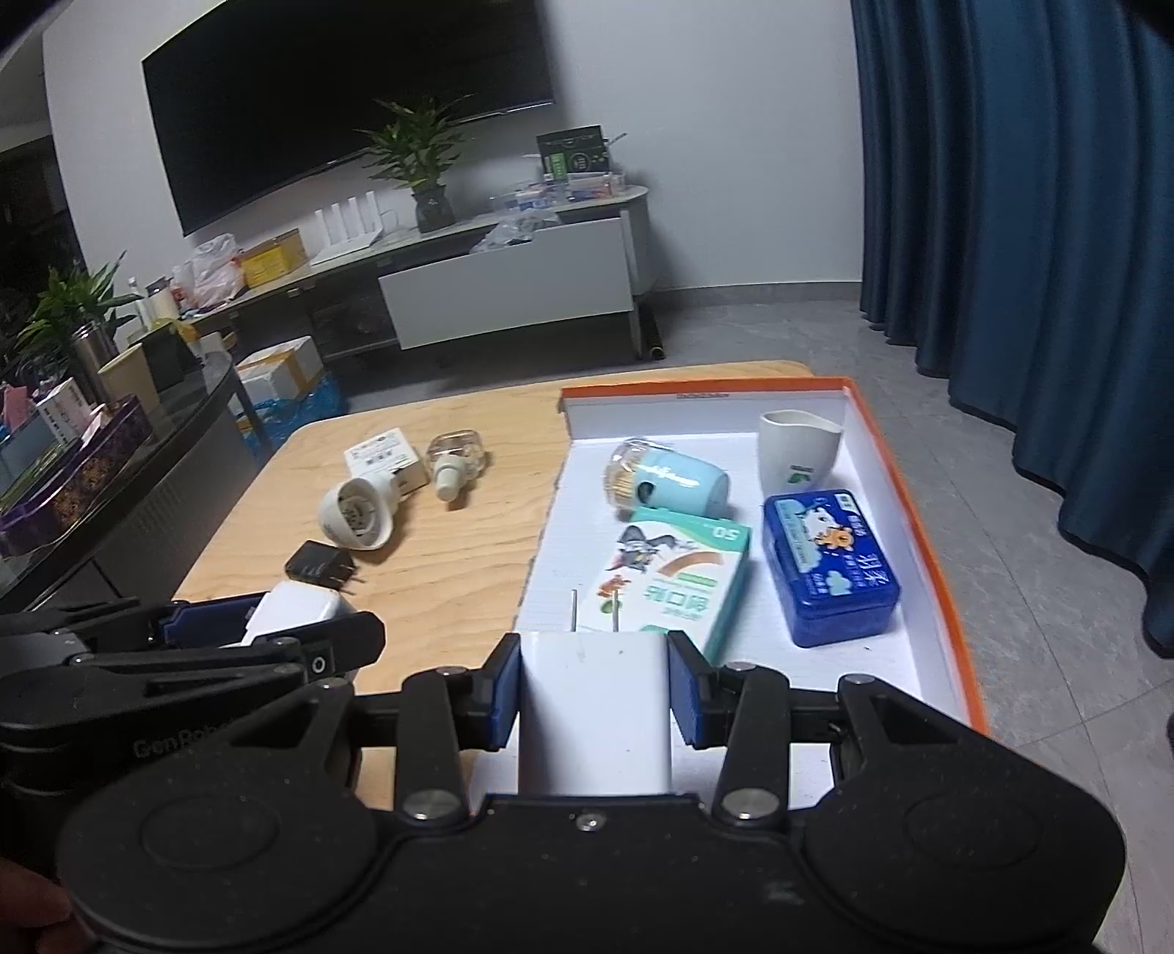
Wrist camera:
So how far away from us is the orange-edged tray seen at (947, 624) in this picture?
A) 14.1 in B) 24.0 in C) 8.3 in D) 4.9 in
C
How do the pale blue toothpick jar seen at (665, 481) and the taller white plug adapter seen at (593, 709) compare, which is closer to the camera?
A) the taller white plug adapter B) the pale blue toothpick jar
A
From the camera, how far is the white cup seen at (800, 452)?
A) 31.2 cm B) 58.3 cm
A
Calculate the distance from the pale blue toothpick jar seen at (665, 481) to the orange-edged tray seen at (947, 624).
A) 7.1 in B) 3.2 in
A
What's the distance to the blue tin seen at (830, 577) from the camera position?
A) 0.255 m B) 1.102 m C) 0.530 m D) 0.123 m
A
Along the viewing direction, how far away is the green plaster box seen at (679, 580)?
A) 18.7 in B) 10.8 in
B
